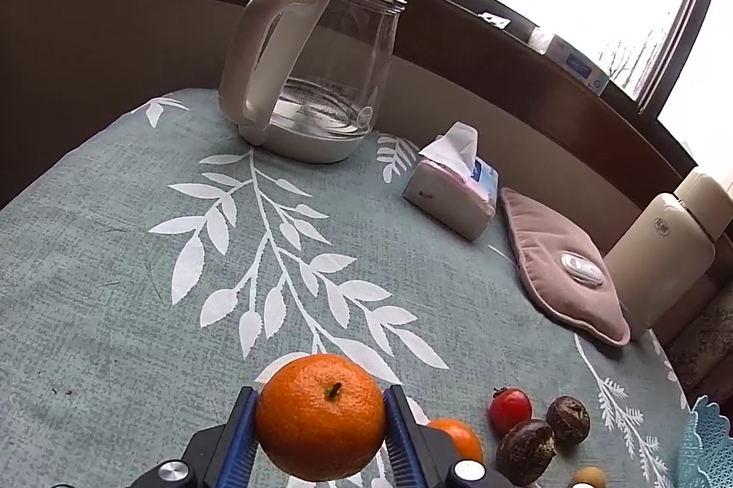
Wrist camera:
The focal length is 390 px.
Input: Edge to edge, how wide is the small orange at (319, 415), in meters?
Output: About 0.037 meters.
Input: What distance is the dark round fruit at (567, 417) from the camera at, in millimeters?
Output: About 232 millimeters.
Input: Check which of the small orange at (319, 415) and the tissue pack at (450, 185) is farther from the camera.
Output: The tissue pack.
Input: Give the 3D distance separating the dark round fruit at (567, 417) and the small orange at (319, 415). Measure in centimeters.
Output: About 22.7 centimeters.
